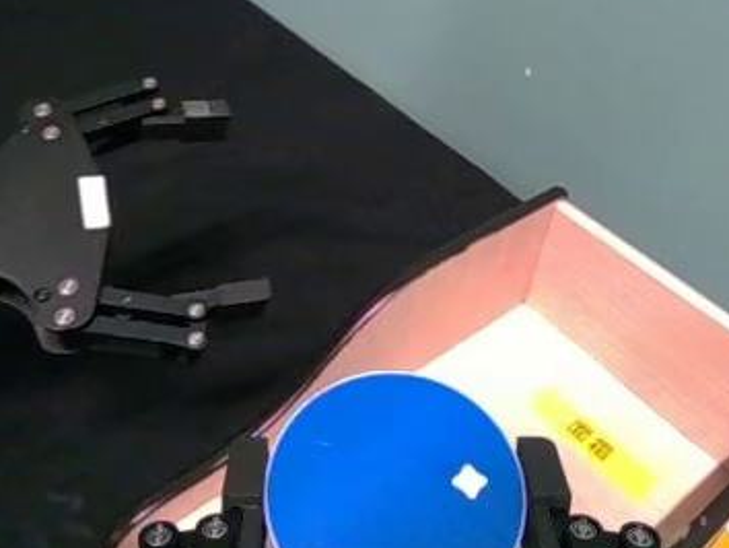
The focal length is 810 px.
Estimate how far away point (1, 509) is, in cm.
33.3
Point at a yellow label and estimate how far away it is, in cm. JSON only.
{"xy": [622, 470], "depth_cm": 27.6}
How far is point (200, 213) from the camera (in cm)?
48.3
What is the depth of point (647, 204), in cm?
45.3
